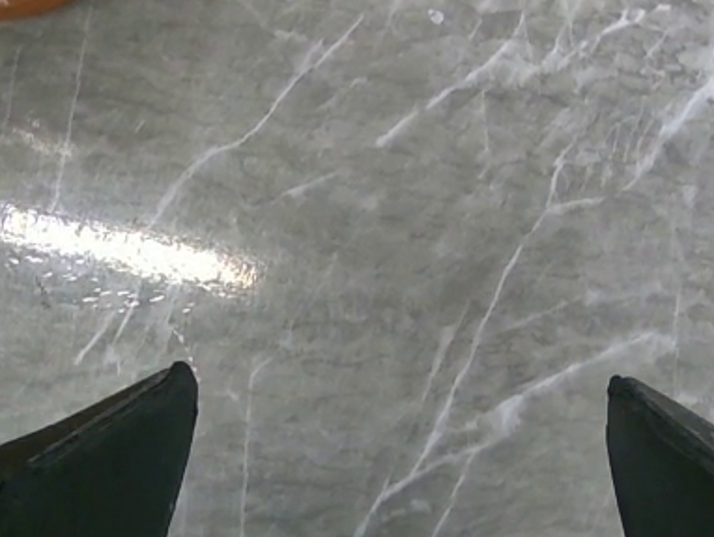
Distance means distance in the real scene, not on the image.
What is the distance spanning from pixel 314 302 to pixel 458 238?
7.0 centimetres

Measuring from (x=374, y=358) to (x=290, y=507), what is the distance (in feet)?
0.23

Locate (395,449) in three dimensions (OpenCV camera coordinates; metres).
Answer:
(0.016, 0.077, 0.307)

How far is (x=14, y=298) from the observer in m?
0.29

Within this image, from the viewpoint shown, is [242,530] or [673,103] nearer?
[242,530]

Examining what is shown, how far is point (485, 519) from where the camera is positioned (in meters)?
0.31

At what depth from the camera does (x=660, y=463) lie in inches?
4.36

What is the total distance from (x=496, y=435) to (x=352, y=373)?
7.0 centimetres

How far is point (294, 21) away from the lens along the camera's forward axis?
1.050ft

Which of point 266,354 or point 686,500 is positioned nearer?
point 686,500

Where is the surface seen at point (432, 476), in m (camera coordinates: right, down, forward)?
(0.033, 0.089, 0.308)

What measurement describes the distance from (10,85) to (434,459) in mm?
226

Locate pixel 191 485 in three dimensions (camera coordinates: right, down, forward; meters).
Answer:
(-0.065, 0.086, 0.291)

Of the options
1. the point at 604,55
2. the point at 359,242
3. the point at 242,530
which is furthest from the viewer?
the point at 604,55

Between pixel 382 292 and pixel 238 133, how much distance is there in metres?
0.09

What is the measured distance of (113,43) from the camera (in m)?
0.31

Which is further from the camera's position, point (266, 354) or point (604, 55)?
point (604, 55)

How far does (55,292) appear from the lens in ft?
0.96

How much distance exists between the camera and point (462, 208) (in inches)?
12.77

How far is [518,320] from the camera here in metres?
0.32

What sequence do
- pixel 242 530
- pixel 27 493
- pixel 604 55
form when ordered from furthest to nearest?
pixel 604 55 > pixel 242 530 > pixel 27 493

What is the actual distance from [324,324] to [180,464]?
0.17m

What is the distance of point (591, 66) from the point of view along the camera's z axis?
34.4 cm
